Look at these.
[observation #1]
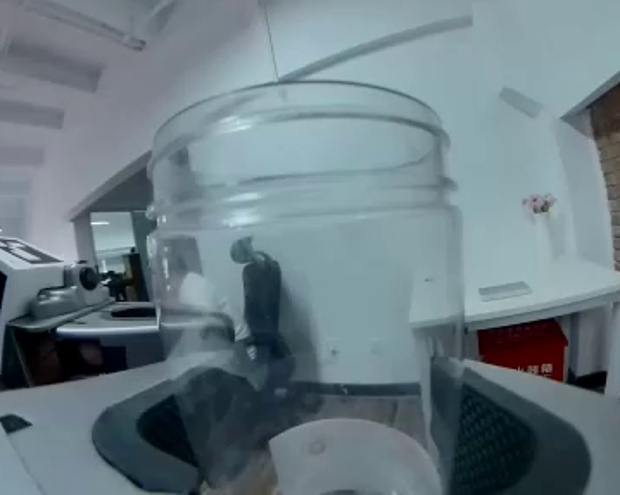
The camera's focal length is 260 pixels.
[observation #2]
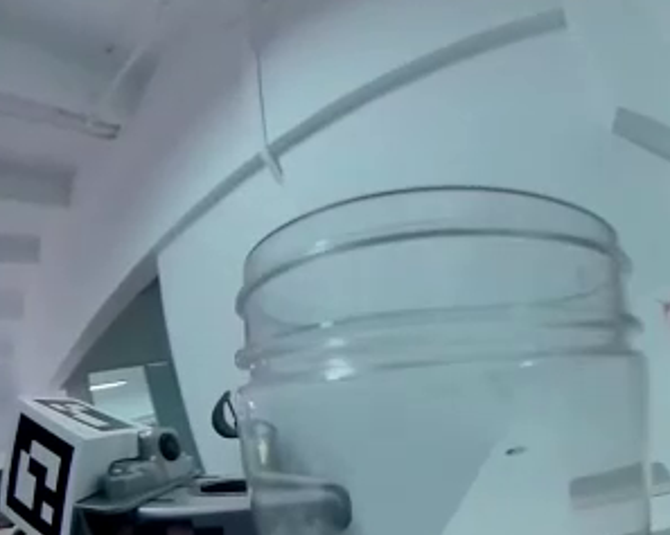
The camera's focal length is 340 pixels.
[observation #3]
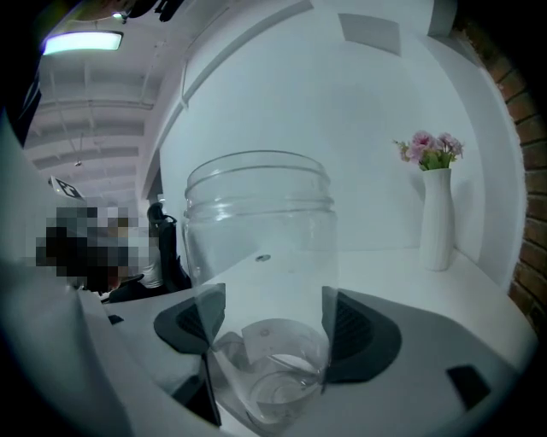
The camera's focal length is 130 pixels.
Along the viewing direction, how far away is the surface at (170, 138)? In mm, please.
approx. 1097mm
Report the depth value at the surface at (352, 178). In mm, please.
approx. 377mm
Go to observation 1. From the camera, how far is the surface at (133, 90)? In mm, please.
approx. 2189mm
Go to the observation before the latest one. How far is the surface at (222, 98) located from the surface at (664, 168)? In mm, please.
approx. 1988mm
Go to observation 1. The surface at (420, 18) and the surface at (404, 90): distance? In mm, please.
approx. 460mm
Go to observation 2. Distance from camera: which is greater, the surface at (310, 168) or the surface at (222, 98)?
the surface at (222, 98)
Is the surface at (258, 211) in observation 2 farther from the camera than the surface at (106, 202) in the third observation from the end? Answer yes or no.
no
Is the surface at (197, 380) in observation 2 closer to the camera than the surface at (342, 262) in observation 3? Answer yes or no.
no
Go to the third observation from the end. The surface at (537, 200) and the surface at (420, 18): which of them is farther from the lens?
the surface at (420, 18)
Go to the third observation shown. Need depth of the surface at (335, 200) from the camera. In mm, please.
approx. 422mm
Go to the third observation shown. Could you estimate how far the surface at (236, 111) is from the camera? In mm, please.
approx. 555mm
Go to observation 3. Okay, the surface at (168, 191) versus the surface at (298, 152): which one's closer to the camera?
the surface at (298, 152)
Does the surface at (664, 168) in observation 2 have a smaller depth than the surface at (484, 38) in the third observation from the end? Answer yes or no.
yes
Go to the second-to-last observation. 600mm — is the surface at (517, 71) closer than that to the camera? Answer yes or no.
no
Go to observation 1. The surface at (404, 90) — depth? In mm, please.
approx. 1225mm
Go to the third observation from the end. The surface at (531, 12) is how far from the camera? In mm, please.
approx. 646mm
